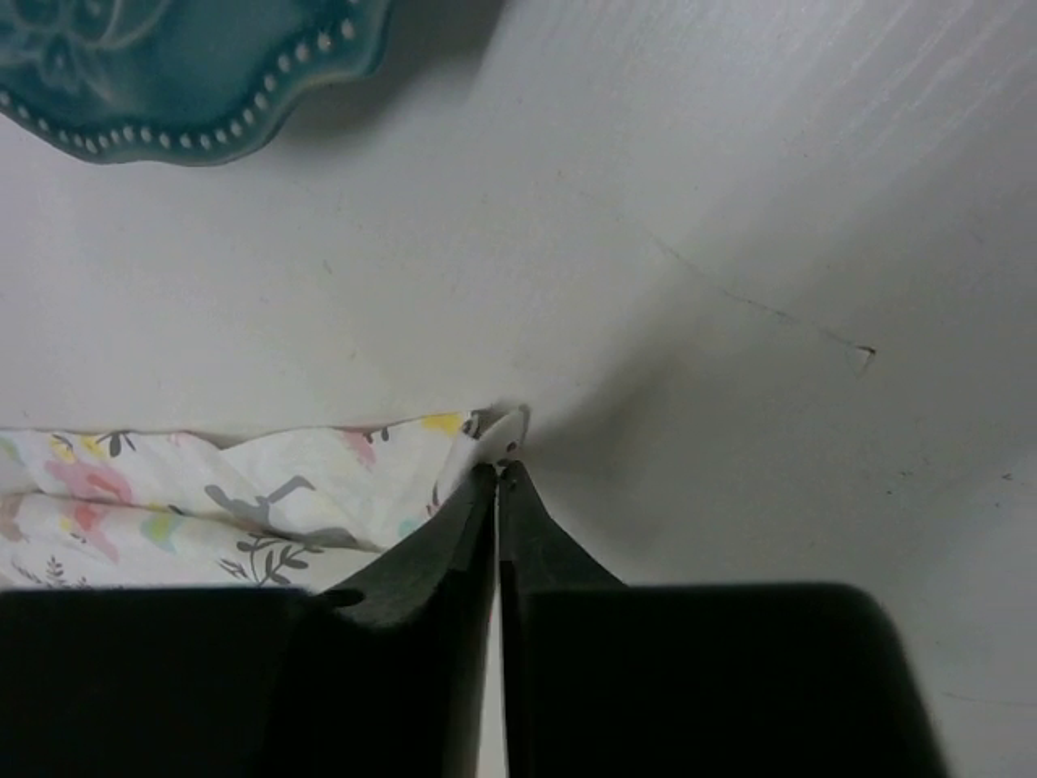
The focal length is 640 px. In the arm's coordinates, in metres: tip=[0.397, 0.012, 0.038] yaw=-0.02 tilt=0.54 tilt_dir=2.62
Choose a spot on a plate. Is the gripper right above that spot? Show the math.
Plate: at (185, 81)
Where the gripper would land: (521, 448)
Offset right in the picture ≈ -0.059 m
Offset up in the picture ≈ 0.082 m
Picture right, in the arm's axes = (cos(yaw), sin(yaw)) = (cos(-0.02), sin(-0.02)) = (1.000, -0.020)
Picture up, in the arm's axes = (-sin(yaw), cos(yaw)) = (0.020, 1.000)
Move = offset right × picture right + offset up × picture up = -0.059 × (1.000, -0.020) + 0.082 × (0.020, 1.000) = (-0.057, 0.083) m
Target = tip + move = (0.397, 0.012) + (-0.057, 0.083) = (0.340, 0.095) m
Distance to move = √((-0.057)² + 0.083²) = 0.101 m
Lined up (within 0.02 m)? 0.101 ≥ 0.02, so no
